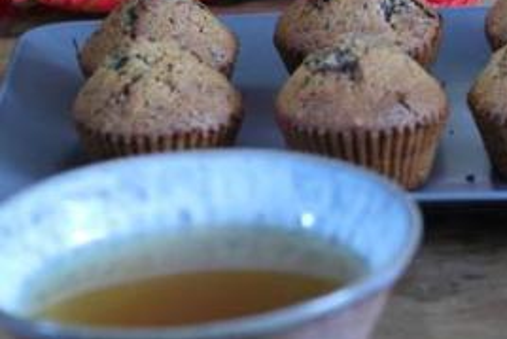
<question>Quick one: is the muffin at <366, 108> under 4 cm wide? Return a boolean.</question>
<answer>False</answer>
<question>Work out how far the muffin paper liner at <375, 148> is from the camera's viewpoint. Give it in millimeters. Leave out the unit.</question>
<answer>1161</answer>
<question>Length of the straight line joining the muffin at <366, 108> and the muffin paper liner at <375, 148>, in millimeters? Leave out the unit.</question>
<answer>16</answer>
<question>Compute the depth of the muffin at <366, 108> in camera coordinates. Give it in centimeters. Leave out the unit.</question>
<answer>116.6</answer>
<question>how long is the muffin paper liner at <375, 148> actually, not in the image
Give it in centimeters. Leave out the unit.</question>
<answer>5.8</answer>
